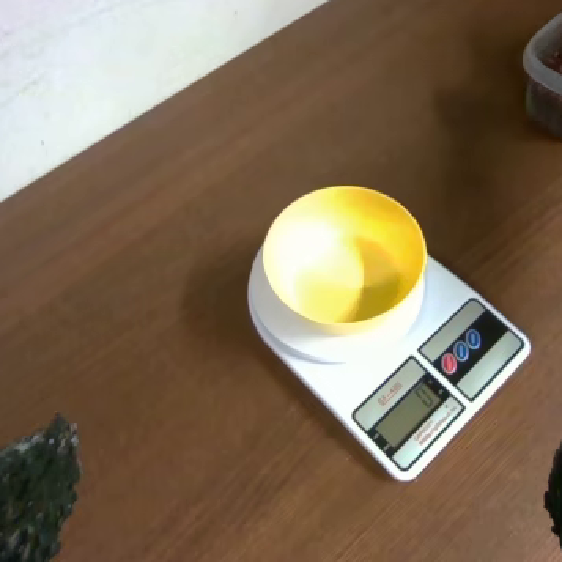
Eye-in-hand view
In the gripper's forward direction, the gap from the tips to the red button measures ten inches.
From where the picture was taken, the pale yellow bowl seen at (343, 252) is about seventeen inches away.
Measured sideways from the fingers, the position of the red button is four inches to the right.
From the end effector fingertips to the white scale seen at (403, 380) it is twelve inches.
